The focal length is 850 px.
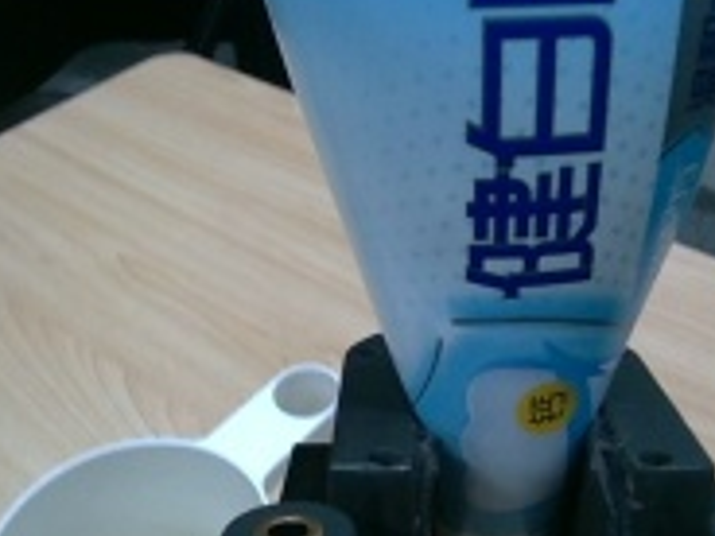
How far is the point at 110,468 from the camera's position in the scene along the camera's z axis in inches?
9.44

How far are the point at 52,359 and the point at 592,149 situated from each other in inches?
15.04

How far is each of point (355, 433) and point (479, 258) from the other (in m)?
0.023

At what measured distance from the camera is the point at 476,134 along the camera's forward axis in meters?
0.061

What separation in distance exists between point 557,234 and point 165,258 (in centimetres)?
41.0

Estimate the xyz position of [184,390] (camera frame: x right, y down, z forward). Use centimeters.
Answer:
(-7.7, 5.6, 38.4)

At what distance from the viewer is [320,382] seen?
25.2 centimetres

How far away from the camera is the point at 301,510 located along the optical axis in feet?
0.238

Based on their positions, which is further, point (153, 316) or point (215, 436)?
point (153, 316)

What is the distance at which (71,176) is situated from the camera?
0.523 metres

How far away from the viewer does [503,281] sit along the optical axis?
0.069 meters

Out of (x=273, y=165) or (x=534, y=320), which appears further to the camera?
(x=273, y=165)

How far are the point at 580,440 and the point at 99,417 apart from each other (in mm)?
327

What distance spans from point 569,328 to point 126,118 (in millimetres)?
540

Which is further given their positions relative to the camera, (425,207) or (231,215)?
(231,215)

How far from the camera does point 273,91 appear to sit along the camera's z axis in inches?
23.28

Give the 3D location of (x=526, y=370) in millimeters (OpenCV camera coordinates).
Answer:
(15, 9, 74)

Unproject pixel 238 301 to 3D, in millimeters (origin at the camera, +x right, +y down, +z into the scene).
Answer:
(-58, 17, 428)

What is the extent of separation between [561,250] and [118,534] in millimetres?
218

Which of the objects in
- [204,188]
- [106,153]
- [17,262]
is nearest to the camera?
[17,262]

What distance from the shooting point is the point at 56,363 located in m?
0.401

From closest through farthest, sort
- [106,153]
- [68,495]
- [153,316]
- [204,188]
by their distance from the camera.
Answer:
1. [68,495]
2. [153,316]
3. [204,188]
4. [106,153]

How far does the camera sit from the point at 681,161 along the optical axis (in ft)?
0.208
